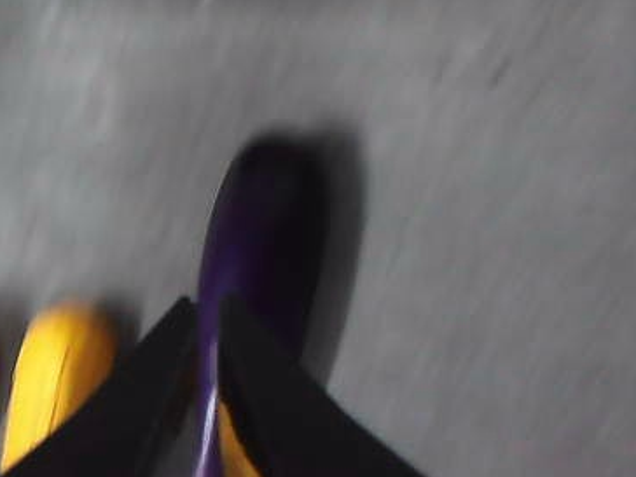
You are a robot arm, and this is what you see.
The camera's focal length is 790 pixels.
The eggplant seen at 259,240 lies roughly 19 cm from the fingertips.
